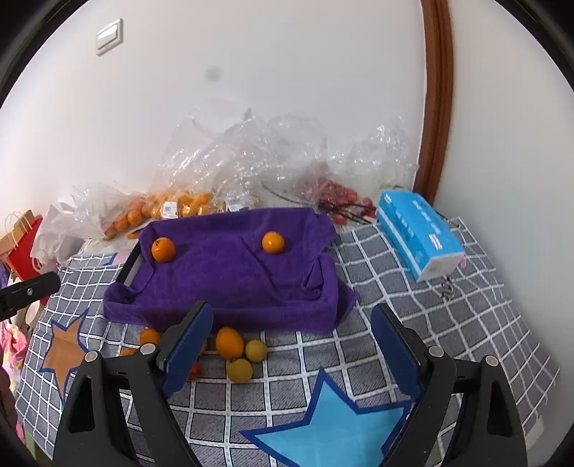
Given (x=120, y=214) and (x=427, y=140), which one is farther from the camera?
(x=427, y=140)

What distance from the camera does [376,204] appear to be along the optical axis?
0.436 meters

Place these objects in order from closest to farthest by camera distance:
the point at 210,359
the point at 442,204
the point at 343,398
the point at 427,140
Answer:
the point at 343,398
the point at 210,359
the point at 427,140
the point at 442,204

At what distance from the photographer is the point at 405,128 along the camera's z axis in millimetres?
457

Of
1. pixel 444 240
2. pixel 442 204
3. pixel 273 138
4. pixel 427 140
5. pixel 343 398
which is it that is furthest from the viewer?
pixel 442 204

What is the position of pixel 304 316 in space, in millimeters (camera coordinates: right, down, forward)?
(14, 78, 232)

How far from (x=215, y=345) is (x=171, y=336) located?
167mm

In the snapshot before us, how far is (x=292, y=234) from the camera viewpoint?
14.60 inches

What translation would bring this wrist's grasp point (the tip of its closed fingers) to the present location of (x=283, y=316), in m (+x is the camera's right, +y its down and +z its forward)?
(-0.010, 0.042, 0.103)

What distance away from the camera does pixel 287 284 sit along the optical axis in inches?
11.61

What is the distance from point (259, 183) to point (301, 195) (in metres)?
0.078

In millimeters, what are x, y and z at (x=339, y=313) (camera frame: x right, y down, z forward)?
(58, 83, 253)

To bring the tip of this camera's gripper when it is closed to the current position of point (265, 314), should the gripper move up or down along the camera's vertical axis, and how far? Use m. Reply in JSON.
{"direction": "down", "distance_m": 0.039}

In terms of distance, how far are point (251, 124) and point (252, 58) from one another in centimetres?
15.8

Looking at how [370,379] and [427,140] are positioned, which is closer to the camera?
[370,379]

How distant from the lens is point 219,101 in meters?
0.390

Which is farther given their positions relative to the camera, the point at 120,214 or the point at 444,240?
the point at 120,214

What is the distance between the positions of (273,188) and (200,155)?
18.3 cm

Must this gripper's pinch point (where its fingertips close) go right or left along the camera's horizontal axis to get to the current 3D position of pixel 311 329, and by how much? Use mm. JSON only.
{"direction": "right", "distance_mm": 22}

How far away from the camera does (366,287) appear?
0.952 feet

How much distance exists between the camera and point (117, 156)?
0.417m

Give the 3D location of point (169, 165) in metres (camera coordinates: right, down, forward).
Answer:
(-0.259, -0.169, 0.398)

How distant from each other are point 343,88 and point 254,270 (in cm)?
42.8

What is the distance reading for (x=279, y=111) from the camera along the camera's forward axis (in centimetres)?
42.3

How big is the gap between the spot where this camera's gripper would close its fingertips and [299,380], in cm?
12.8

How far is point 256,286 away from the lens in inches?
11.73

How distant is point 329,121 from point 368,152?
118 mm
